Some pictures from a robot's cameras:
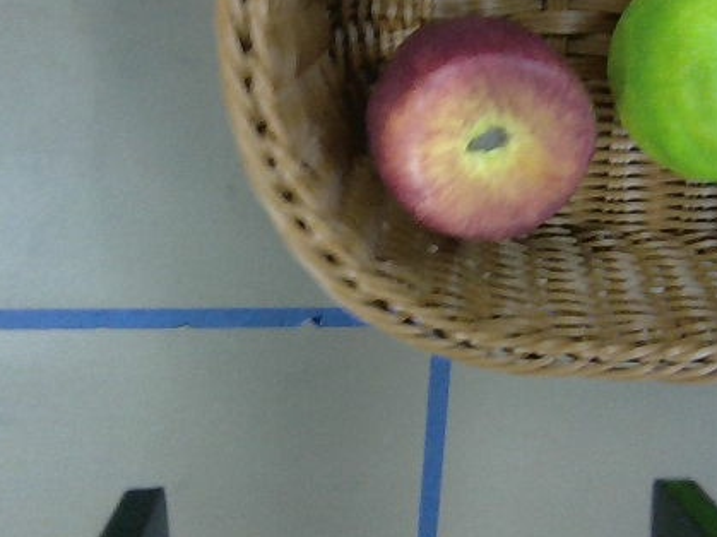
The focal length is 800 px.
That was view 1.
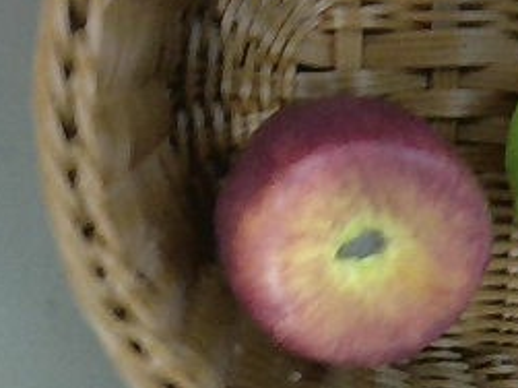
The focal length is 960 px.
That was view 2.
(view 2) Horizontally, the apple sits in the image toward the right.
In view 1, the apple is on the right.
